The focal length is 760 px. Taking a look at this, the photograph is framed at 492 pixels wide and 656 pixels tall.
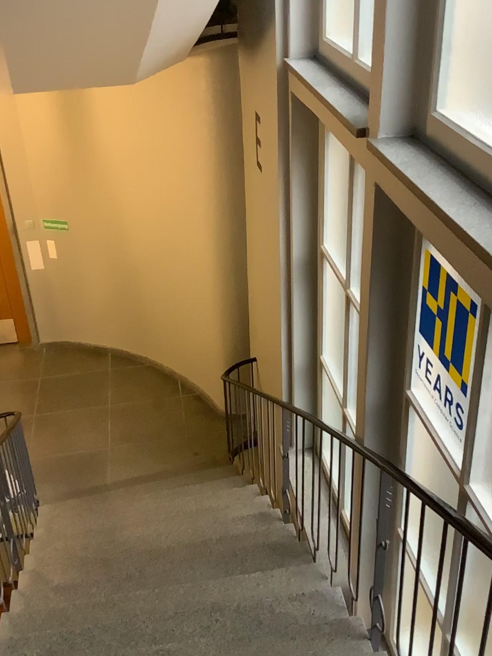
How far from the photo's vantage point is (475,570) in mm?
2404

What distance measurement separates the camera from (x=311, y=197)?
4823mm

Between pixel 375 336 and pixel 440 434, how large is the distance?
2.05ft

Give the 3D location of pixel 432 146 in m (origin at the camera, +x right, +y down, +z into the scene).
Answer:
(0.69, -0.67, 2.77)

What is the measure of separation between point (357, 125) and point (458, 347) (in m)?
1.06

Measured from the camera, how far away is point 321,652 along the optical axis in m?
3.09

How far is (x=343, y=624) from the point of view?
3369mm

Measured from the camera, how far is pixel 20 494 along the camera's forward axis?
4952mm

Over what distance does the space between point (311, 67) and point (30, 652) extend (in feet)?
10.3

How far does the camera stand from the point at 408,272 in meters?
3.21

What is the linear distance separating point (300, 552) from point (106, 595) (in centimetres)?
110

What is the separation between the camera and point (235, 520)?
16.3ft

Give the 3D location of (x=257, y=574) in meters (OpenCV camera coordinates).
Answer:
(0.06, 1.27, 3.97)

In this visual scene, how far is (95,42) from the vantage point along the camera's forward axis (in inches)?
159

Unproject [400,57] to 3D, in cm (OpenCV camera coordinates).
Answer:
(58, -101, 280)

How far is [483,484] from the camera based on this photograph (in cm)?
278
